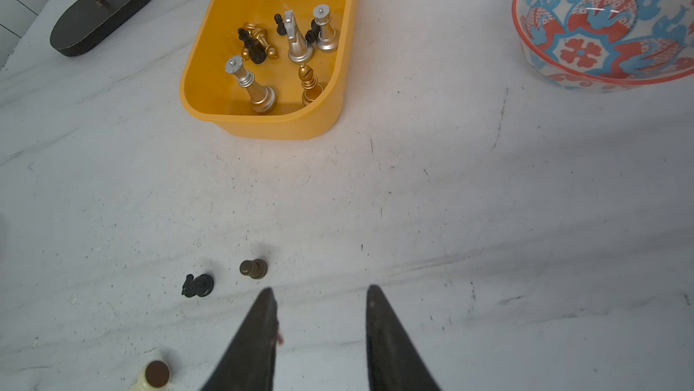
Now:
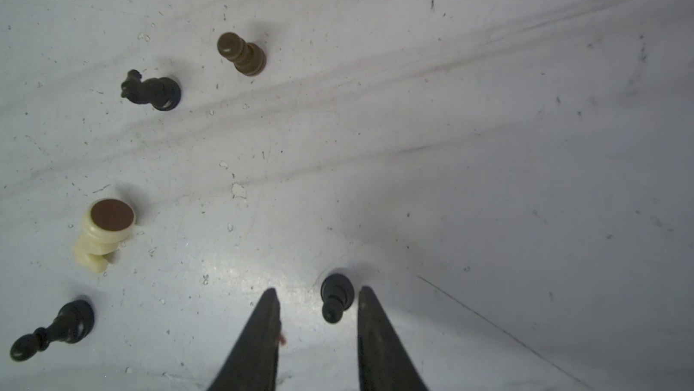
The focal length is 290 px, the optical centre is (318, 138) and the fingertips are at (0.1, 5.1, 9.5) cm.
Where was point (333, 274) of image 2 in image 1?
out of view
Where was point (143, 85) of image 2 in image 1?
[193, 283]
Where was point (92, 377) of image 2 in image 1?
out of view
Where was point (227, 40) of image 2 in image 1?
[246, 265]
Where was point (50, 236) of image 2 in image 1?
[105, 386]
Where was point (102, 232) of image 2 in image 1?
[149, 388]
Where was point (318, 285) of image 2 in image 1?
out of view
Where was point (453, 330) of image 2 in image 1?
out of view
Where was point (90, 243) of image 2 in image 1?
out of view
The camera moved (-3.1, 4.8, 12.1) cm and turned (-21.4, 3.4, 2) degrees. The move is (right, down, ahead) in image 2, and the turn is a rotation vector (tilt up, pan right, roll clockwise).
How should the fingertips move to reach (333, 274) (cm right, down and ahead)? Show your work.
Match in image 1: out of view, so can't triangulate
Estimated depth ≈ 13.9 cm
Right of the camera ≈ 0.7 cm
Down from the camera ≈ 6.1 cm
Offset = (right, down, depth) − fingertips = (0.7, 6.1, 13.9) − (0.1, 5.1, 9.5) = (0.6, 1.0, 4.4) cm
Between the fingers? no
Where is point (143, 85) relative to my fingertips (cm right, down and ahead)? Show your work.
Match in image 1: (193, 283)
Lens distortion: small, but non-square pixels can throw off triangulation
Estimated depth ≈ 14.6 cm
Right of the camera ≈ -8.8 cm
Down from the camera ≈ -2.5 cm
Offset = (right, down, depth) − fingertips = (-8.8, -2.5, 14.6) − (0.1, 5.1, 9.5) = (-8.9, -7.6, 5.1) cm
Between the fingers? no
